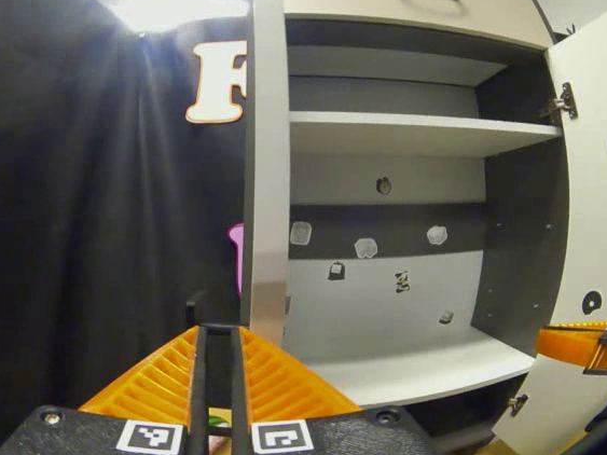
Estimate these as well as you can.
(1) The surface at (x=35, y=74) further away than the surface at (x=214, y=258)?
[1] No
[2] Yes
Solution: [1] No
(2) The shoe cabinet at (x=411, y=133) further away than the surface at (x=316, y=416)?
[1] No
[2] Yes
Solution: [2] Yes
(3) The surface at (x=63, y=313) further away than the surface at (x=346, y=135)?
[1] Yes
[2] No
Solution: [1] Yes
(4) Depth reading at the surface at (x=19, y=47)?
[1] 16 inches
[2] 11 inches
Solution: [1] 16 inches
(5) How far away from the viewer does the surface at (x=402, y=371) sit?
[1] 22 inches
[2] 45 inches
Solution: [1] 22 inches
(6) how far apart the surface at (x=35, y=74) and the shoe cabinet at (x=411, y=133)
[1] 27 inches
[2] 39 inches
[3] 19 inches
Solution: [1] 27 inches
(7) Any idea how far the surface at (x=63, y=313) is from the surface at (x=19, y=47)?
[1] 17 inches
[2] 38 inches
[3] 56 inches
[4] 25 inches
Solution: [4] 25 inches
